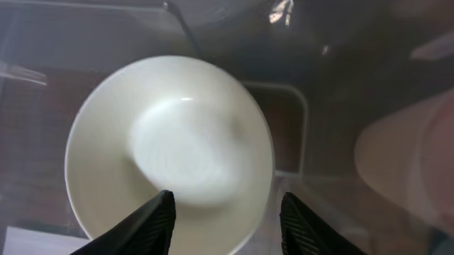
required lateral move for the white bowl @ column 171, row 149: left
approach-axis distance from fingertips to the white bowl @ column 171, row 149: 7.6cm
